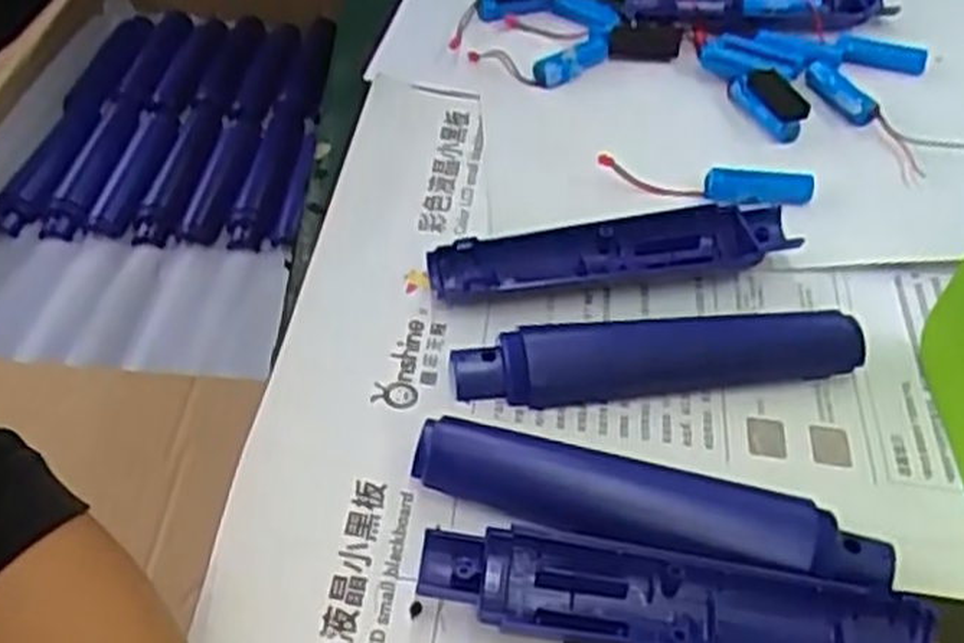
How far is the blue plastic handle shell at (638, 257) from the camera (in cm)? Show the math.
Edge pixels: (429, 286), (803, 240)
Physical size ≈ 17.4 cm
Size in the image = sqrt((803 - 429)^2 + (286 - 240)^2) = 377 px
Focal length ≈ 1020 px
Depth = focal length * physical size / size in the image = 1020 * 17.4 / 377 = 47.1 cm
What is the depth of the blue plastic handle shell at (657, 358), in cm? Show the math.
Edge pixels: (452, 376), (864, 337)
Physical size ≈ 16.9 cm
Size in the image = sqrt((864 - 452)^2 + (376 - 337)^2) = 414 px
Depth = focal length * physical size / size in the image = 1020 * 16.9 / 414 = 41.6 cm
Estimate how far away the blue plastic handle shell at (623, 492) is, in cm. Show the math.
Edge pixels: (415, 451), (894, 564)
Physical size ≈ 17.7 cm
Size in the image = sqrt((894 - 415)^2 + (564 - 451)^2) = 492 px
Depth = focal length * physical size / size in the image = 1020 * 17.7 / 492 = 36.7 cm
